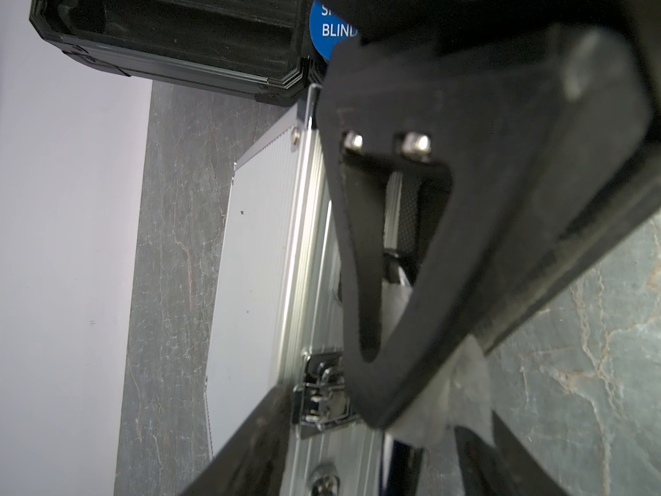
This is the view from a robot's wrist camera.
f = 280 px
Q1. How much space is there between your fingertips and the chrome latch?
A1. 1.6 centimetres.

